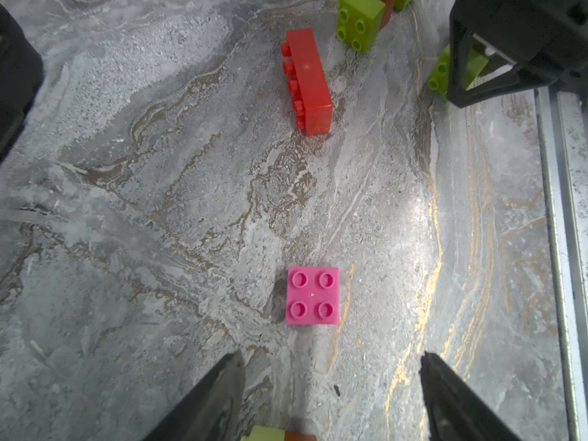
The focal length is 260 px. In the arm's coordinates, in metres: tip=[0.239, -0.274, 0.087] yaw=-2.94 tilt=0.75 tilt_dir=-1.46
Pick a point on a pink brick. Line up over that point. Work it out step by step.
Pink brick: at (313, 296)
Where the gripper would land: (323, 340)
Gap right in the picture ≈ -0.007 m
Gap up in the picture ≈ 0.025 m
Picture right, in the arm's axes = (cos(yaw), sin(yaw)) = (cos(-2.94), sin(-2.94)) = (-0.980, -0.200)
Picture up, in the arm's axes = (-sin(yaw), cos(yaw)) = (0.200, -0.980)
Move = gap right × picture right + gap up × picture up = -0.007 × (-0.980, -0.200) + 0.025 × (0.200, -0.980) = (0.012, -0.023) m
New position = tip + move = (0.239, -0.274) + (0.012, -0.023) = (0.251, -0.297) m
Length of the move = √(0.012² + (-0.023)²) = 0.026 m
Lined up already (within 0.02 m)? 0.026 ≥ 0.02, so no
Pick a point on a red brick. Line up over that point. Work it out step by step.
Red brick: at (309, 77)
Where the gripper would land: (323, 340)
Gap right in the picture ≈ -0.011 m
Gap up in the picture ≈ 0.157 m
Picture right, in the arm's axes = (cos(yaw), sin(yaw)) = (cos(-2.94), sin(-2.94)) = (-0.980, -0.200)
Picture up, in the arm's axes = (-sin(yaw), cos(yaw)) = (0.200, -0.980)
Move = gap right × picture right + gap up × picture up = -0.011 × (-0.980, -0.200) + 0.157 × (0.200, -0.980) = (0.042, -0.152) m
New position = tip + move = (0.239, -0.274) + (0.042, -0.152) = (0.281, -0.426) m
Length of the move = √(0.042² + (-0.152)²) = 0.158 m
Lined up already (within 0.02 m)? 0.158 ≥ 0.02, so no
